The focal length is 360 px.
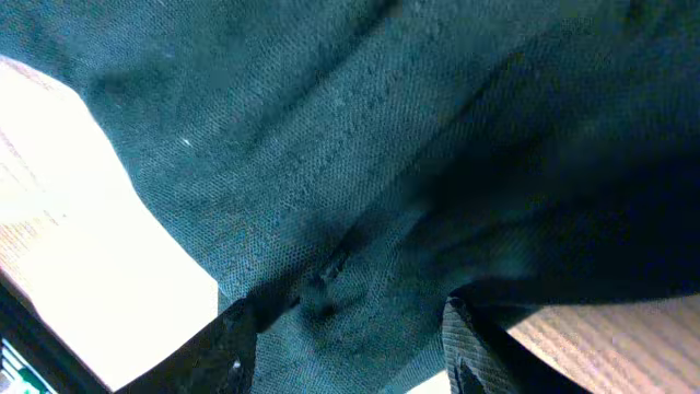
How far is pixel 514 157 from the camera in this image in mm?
82

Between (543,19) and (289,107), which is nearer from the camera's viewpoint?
(543,19)

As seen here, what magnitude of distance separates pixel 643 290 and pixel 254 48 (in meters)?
0.108

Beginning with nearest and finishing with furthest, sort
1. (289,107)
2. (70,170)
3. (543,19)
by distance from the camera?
(543,19)
(289,107)
(70,170)

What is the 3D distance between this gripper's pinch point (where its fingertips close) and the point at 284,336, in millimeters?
25

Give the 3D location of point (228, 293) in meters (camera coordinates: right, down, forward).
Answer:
(-0.035, 0.029, 0.104)

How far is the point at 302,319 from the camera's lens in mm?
106

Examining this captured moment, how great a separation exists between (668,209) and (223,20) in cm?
11.2

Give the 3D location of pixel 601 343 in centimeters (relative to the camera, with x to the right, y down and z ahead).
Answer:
(6.7, 3.9, 9.2)

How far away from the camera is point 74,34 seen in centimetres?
11.7

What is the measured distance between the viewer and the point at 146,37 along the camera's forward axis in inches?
4.08

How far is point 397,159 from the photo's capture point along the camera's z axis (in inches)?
3.42

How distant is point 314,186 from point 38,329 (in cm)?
28.9

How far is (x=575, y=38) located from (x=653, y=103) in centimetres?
1.9

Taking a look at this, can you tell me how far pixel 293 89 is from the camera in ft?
0.289

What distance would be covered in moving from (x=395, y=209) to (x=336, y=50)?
0.136ft

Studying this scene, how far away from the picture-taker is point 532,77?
0.241 feet

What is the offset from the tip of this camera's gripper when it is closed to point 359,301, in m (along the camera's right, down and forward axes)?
(0.004, -0.004, 0.008)

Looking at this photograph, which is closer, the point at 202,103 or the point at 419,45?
the point at 419,45

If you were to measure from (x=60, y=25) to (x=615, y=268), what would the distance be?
0.588ft

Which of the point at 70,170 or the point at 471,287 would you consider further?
the point at 70,170

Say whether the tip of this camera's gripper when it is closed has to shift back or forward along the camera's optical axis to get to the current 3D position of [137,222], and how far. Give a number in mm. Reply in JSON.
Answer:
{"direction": "forward", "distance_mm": 66}

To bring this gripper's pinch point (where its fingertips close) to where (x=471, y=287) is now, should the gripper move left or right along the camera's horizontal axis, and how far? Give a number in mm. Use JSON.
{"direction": "right", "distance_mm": 33}

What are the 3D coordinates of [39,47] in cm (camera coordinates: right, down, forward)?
(-11.1, -5.4, 12.8)

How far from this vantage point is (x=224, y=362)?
72 mm

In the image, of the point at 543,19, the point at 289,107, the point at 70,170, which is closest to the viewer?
the point at 543,19

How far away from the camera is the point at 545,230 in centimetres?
8.3
